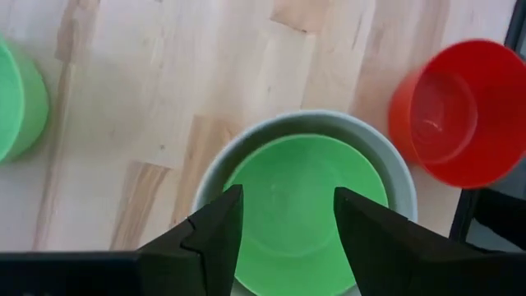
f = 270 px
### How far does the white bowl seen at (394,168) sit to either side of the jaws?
3.1 inches right.

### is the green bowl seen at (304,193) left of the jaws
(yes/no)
No.

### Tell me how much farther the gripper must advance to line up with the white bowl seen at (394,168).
2.8 inches.

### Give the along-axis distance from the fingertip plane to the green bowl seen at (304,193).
4.1 inches.

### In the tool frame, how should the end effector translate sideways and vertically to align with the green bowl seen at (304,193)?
0.9 inches right and 2.2 inches down.

